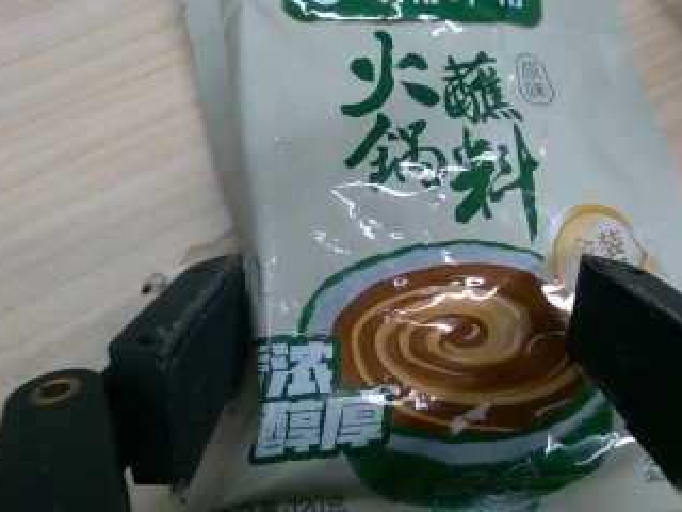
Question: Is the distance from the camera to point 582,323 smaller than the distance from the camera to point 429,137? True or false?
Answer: true

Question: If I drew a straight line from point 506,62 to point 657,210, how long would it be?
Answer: Estimated: 5.5 centimetres.

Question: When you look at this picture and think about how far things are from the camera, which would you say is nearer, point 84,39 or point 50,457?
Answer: It's point 50,457.

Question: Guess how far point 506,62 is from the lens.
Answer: About 12.4 centimetres from the camera.

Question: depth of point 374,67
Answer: Around 11.6 centimetres.

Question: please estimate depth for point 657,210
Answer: Its depth is about 11.2 centimetres.

